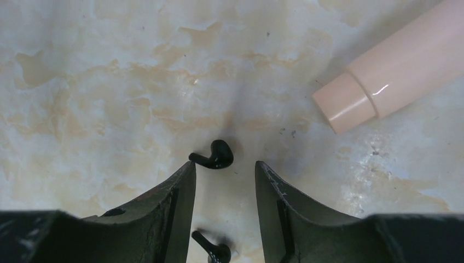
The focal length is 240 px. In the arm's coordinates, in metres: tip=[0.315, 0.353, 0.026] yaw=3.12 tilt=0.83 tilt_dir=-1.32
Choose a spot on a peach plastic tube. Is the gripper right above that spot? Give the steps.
Peach plastic tube: at (394, 71)
Going straight down, the gripper lands at: (228, 163)
Error right in the picture ≈ 0.082 m
Error up in the picture ≈ 0.051 m
Picture right, in the arm's axes = (cos(yaw), sin(yaw)) = (cos(3.12), sin(3.12)) = (-1.000, 0.022)
Picture up, in the arm's axes = (-sin(yaw), cos(yaw)) = (-0.022, -1.000)
Move = error right × picture right + error up × picture up = 0.082 × (-1.000, 0.022) + 0.051 × (-0.022, -1.000) = (-0.083, -0.049) m
New position = tip + move = (0.315, 0.353) + (-0.083, -0.049) = (0.232, 0.304) m
Length of the move = √((-0.083)² + (-0.049)²) = 0.096 m
Lined up (within 0.02 m)? 0.096 ≥ 0.02, so no
